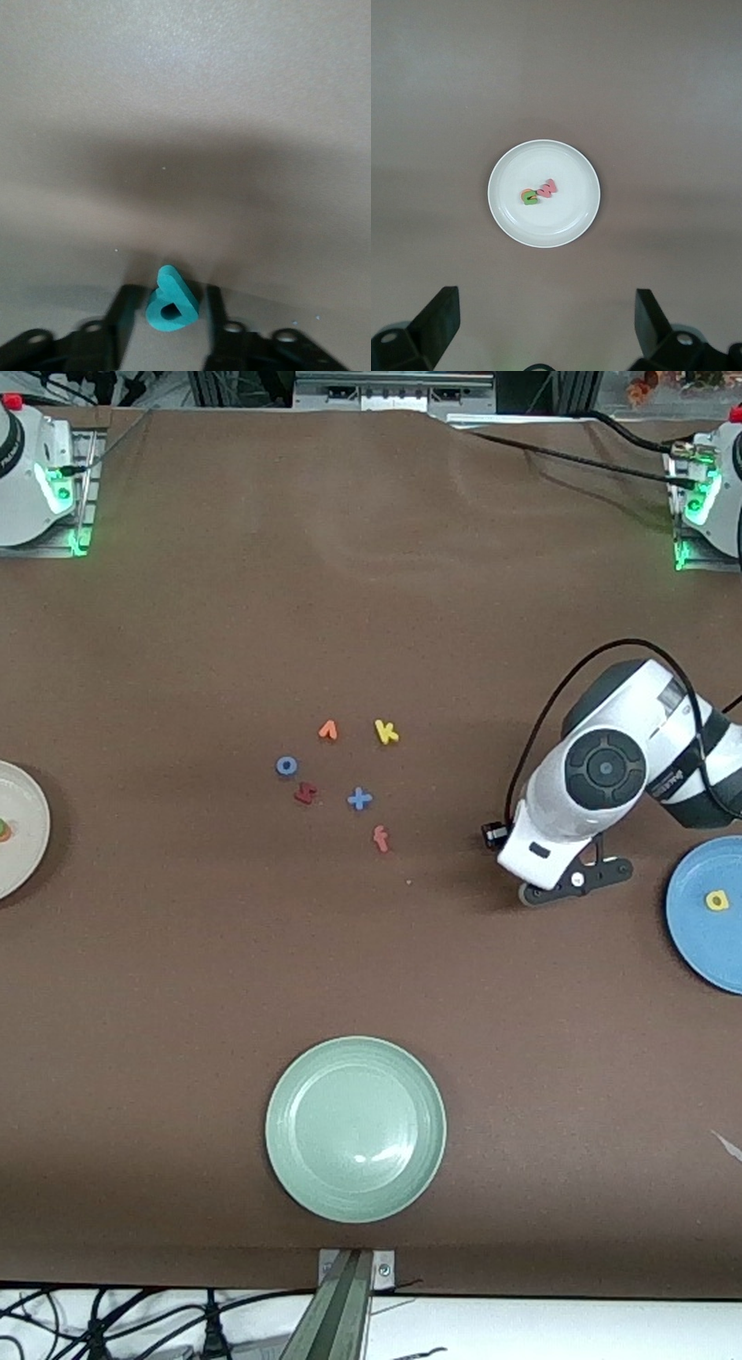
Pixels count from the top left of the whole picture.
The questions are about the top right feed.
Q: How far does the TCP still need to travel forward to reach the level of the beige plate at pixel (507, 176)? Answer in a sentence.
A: The forward distance from the fingertips along the gripper's pointing direction to the beige plate at pixel (507, 176) is 38.0 centimetres.
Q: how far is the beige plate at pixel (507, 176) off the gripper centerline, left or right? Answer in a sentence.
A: The lateral shift required before the jaws line up with the beige plate at pixel (507, 176) is 9.6 centimetres left.
